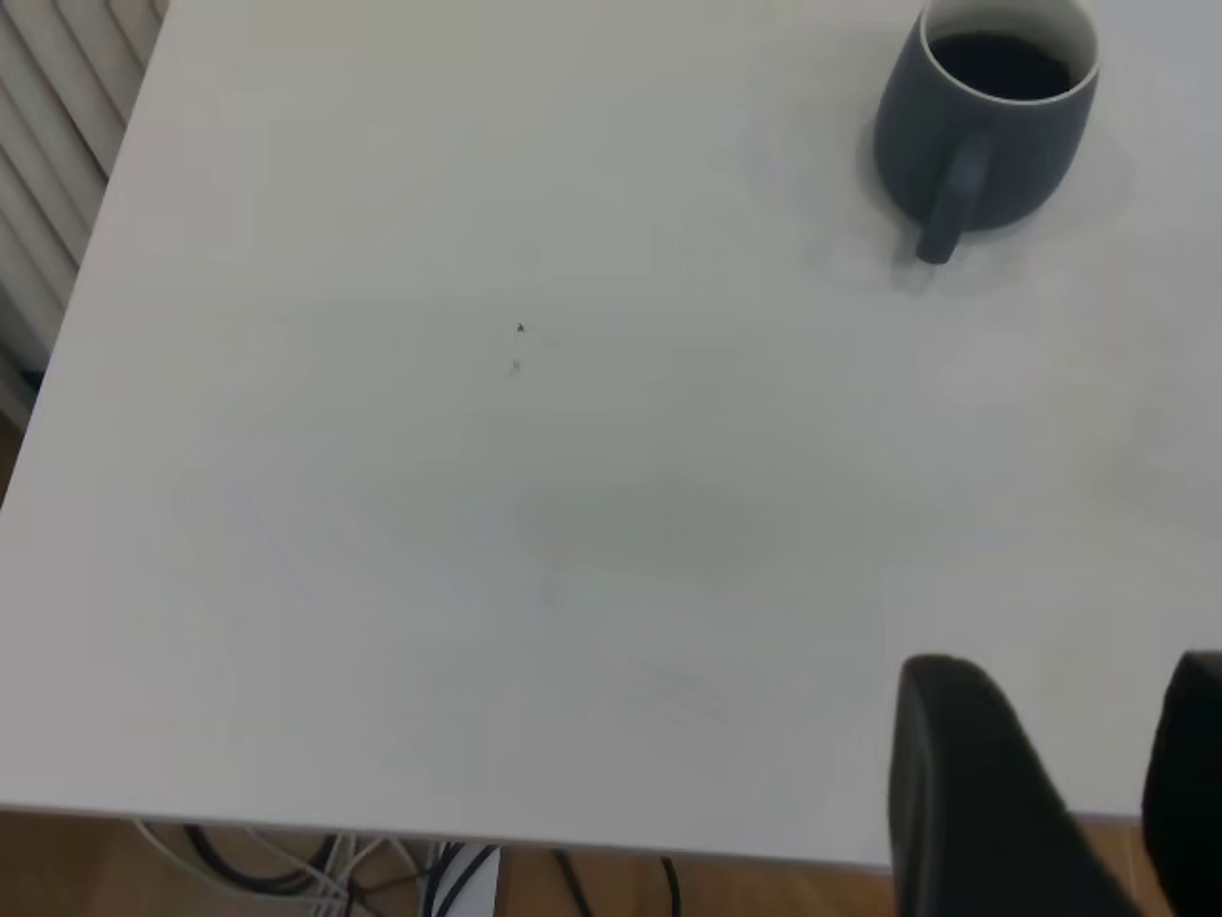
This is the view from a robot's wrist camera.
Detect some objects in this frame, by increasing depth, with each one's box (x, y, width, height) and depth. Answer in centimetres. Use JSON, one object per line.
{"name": "dark gray mug", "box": [874, 0, 226, 264], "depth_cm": 50.5}
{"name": "white radiator", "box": [0, 0, 168, 426], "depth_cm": 76.3}
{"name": "black cable", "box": [183, 825, 153, 71], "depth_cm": 145.0}

